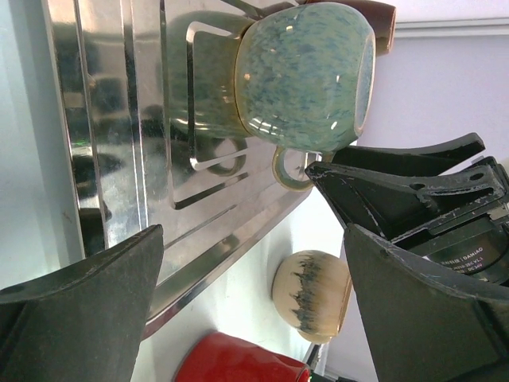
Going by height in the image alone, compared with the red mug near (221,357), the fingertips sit higher.
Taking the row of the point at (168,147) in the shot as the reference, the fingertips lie below it.
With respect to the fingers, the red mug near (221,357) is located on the left.
